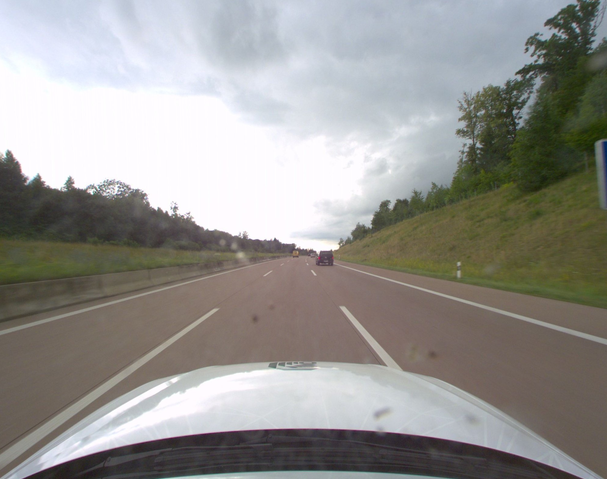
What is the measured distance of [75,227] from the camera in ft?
188

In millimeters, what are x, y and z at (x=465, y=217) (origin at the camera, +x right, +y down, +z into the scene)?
(20414, -2692, 38652)

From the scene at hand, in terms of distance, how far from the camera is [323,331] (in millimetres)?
5585

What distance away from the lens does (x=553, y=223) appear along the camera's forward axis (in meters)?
20.8

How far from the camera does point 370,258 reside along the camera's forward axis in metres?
45.7

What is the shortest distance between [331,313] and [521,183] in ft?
115

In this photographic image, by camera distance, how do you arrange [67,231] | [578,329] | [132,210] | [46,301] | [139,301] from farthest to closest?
[132,210], [67,231], [139,301], [46,301], [578,329]

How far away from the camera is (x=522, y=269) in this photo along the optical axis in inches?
598

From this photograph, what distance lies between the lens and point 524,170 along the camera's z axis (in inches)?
1278

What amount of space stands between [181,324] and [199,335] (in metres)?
1.12

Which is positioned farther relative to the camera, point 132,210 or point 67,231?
point 132,210

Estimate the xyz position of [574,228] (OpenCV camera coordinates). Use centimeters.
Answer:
(1595, -60, 1830)

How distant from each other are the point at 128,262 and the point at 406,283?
42.0 feet

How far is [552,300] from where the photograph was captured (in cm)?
920

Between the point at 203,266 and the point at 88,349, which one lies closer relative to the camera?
the point at 88,349

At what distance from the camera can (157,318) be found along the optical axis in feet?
22.2

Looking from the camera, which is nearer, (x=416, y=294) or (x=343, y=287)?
(x=416, y=294)

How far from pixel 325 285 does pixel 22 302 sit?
10.3 metres

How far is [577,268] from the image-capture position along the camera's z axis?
13930 mm

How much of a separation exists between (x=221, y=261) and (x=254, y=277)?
10.2m

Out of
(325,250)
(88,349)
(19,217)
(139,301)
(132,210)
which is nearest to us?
(88,349)

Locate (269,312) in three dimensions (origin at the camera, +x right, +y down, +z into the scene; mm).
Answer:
(-897, 1886, 7598)

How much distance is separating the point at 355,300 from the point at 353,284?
15.7 ft
